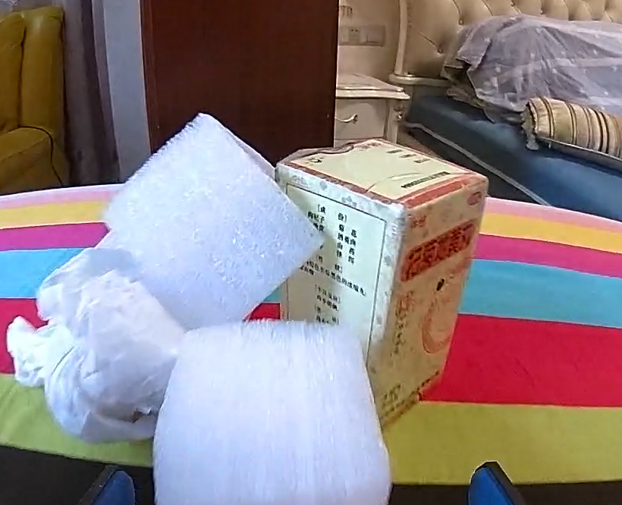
Say the depth of pixel (595, 32).
Options: 0.88 metres | 1.38 metres
1.38 metres
From this vantage point, how far off is pixel (463, 150)?
Options: 0.87 metres | 2.34 metres | 1.42 metres | 3.85 metres
1.42 metres
Measure pixel (93, 49) to pixel (595, 32), straight line.
Options: 1.77 metres | 1.14 metres
1.77 metres
